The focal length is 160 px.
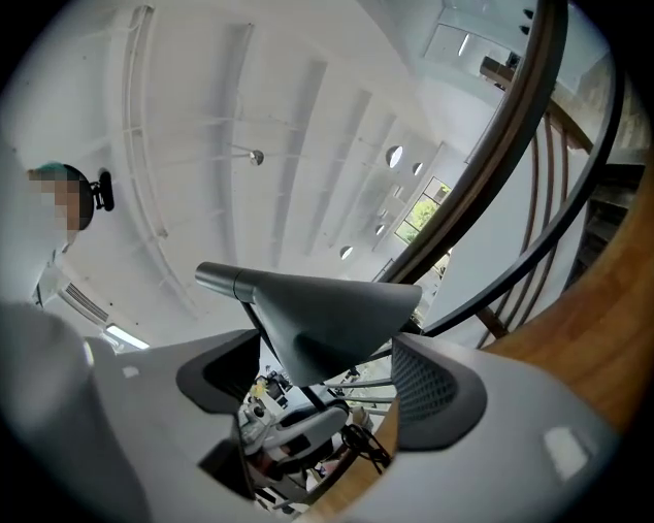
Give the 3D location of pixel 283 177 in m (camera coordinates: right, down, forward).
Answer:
(-0.999, -1.917, 3.227)

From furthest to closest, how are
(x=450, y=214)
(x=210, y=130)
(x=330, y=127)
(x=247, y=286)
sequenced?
(x=330, y=127), (x=210, y=130), (x=450, y=214), (x=247, y=286)

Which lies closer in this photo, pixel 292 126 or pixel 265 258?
pixel 292 126

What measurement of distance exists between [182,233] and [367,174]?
5.70m

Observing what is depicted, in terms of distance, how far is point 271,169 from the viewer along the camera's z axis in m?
2.86

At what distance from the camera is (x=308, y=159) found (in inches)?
128.92

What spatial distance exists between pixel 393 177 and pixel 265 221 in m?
5.60

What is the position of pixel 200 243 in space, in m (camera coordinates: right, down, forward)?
(-2.640, -0.355, 2.700)

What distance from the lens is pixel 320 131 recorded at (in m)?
2.87

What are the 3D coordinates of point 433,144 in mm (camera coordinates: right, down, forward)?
(4168, -4466, 4475)

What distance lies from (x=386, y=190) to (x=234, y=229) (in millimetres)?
6294

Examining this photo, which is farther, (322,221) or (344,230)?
(344,230)

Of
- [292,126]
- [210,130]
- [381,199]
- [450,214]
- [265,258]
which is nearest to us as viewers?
[450,214]

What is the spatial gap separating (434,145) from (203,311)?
997.8 cm

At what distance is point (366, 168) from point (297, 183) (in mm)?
2815

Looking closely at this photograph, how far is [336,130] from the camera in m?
3.13

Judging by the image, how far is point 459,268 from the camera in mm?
1537

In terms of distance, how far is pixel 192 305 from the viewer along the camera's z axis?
3.28 m

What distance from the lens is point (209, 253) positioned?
304.7cm

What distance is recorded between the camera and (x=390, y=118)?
11.713ft

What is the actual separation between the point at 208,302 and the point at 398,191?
8069mm

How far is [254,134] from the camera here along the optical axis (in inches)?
81.26

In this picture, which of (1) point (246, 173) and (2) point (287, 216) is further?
(2) point (287, 216)
